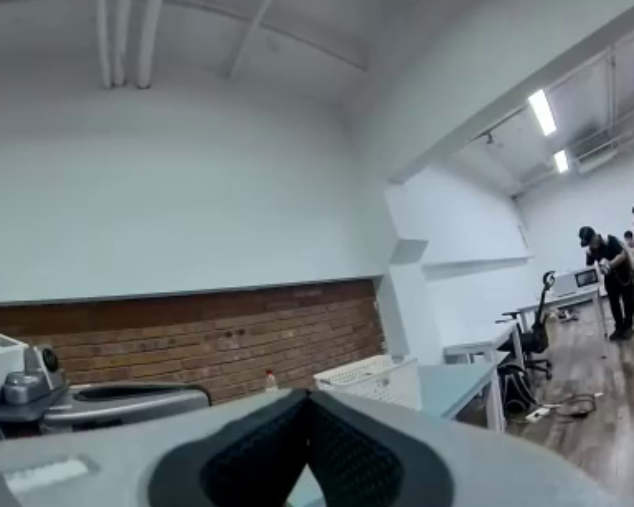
ok so the spot at (x=284, y=165) and the spot at (x=187, y=377), which one is further away from the camera in this shot
Answer: The spot at (x=284, y=165)
So how far away from us is the spot at (x=340, y=230) in this picture (m)? A rough figure will do.
Answer: 1.8 metres
between the spot at (x=268, y=151) and the spot at (x=113, y=360) which is further from camera
Answer: The spot at (x=268, y=151)
